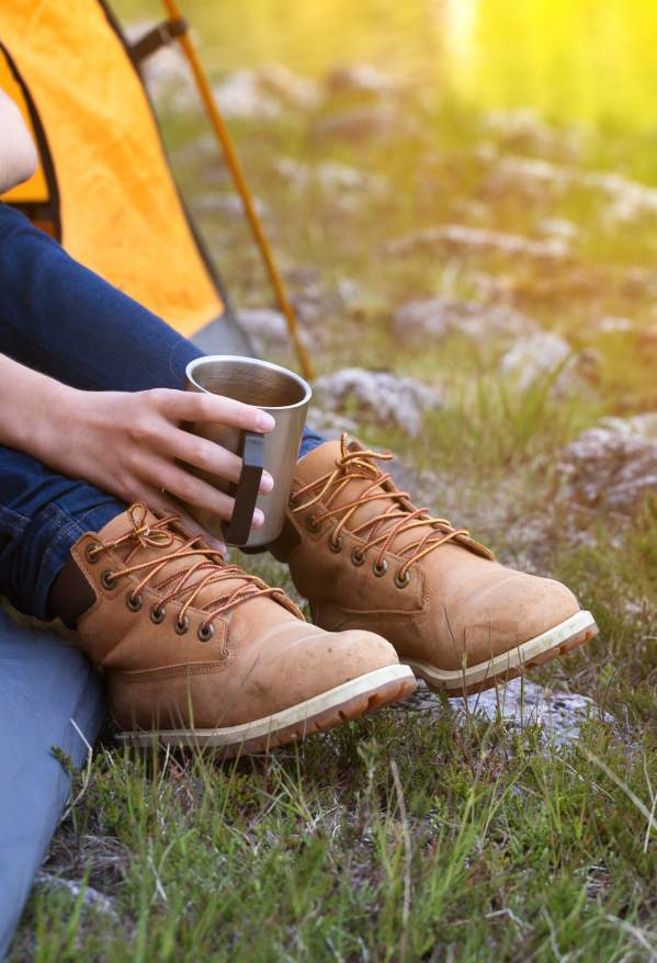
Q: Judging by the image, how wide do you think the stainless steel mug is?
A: Roughly 0.081 m.
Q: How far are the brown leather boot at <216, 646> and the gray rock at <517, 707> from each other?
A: About 0.256 m, straight-line.
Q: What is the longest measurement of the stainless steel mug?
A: About 0.136 m.
